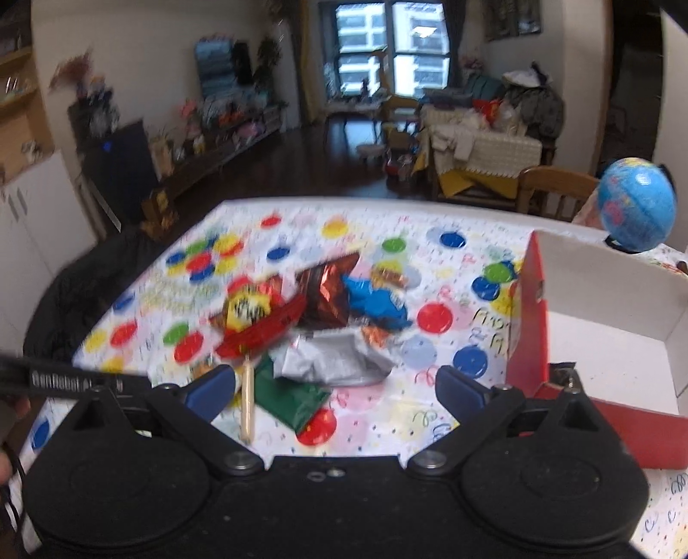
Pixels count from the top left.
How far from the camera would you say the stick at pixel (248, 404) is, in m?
0.278 metres.

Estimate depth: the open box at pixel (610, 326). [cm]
30.8 centimetres.

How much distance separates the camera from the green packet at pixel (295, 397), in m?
0.287 metres.

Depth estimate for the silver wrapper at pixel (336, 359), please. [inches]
11.6 inches.

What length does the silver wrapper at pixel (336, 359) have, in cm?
10.3 centimetres.

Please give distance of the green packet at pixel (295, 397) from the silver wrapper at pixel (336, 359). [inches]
2.1 inches.

